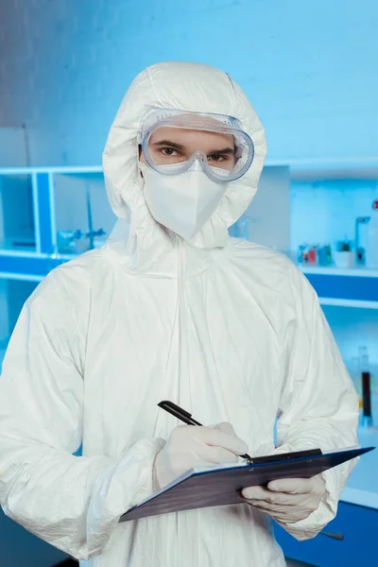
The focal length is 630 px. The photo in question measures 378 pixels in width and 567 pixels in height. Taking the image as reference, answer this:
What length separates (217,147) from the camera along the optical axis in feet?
3.76

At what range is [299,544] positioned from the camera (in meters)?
1.88

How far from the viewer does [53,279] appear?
1.09m

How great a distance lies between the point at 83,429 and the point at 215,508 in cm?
26

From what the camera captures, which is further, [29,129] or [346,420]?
[29,129]

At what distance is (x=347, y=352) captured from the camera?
8.24 feet

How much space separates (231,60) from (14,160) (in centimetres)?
143

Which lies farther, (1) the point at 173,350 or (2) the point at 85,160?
(2) the point at 85,160

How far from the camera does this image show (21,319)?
106 centimetres

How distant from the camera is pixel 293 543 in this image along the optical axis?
1885mm

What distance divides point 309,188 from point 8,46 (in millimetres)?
2098

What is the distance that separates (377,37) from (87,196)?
4.86 feet

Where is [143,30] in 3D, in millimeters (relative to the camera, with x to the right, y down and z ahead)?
(-221, -1217, 3035)

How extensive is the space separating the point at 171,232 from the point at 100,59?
91.4 inches

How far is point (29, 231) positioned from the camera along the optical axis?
3.52m

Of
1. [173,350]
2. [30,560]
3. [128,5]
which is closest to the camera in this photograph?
[173,350]

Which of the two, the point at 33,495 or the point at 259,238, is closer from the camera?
the point at 33,495

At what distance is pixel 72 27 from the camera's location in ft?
10.8

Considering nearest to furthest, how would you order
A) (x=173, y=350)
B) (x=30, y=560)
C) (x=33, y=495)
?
(x=33, y=495)
(x=173, y=350)
(x=30, y=560)

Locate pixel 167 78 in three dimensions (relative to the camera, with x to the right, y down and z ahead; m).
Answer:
(-0.04, -0.37, 1.12)

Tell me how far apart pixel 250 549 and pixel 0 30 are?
3.39 metres

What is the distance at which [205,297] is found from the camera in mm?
1188

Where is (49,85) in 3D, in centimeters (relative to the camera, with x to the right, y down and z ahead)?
(-76, -109, 346)
